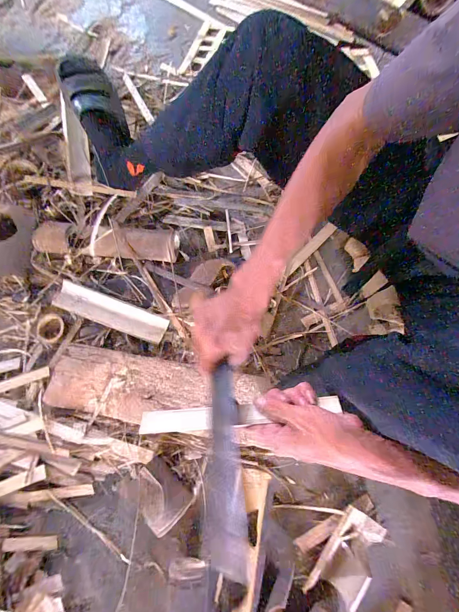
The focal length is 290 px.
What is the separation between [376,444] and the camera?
0.30 metres

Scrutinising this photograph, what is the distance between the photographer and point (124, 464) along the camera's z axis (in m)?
0.52

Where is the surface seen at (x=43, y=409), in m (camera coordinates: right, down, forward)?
(-0.343, 0.189, 0.524)

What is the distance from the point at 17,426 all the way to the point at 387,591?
2.346ft

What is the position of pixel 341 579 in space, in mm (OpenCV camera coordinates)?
(186, 455, 500)

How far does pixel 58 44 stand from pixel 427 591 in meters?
1.56

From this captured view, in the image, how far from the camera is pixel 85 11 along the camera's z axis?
0.91m

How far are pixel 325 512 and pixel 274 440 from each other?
327mm

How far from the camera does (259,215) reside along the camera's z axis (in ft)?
2.19

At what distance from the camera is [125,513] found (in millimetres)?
505

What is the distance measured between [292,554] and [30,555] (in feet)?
1.46

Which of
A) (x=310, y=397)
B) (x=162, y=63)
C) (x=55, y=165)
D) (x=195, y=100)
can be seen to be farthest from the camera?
(x=162, y=63)

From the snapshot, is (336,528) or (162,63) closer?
(336,528)

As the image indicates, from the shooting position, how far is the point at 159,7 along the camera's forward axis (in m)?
0.83

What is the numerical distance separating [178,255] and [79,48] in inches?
29.96

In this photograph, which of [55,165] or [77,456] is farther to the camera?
[55,165]

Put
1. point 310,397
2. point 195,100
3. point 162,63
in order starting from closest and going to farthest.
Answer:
1. point 310,397
2. point 195,100
3. point 162,63

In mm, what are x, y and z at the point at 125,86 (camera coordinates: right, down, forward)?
(-278, -584, 736)

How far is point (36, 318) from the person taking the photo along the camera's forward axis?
1.972 ft

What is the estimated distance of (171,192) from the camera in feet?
2.21

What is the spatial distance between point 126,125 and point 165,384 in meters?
0.61

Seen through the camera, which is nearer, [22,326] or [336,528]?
[336,528]

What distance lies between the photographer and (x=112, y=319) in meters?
0.58
